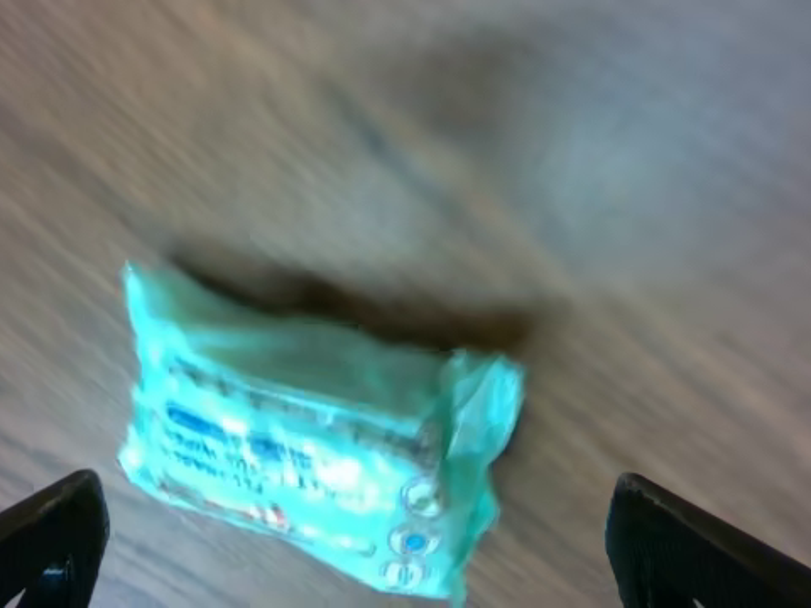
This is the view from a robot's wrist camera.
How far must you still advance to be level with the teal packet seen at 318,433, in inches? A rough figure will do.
2
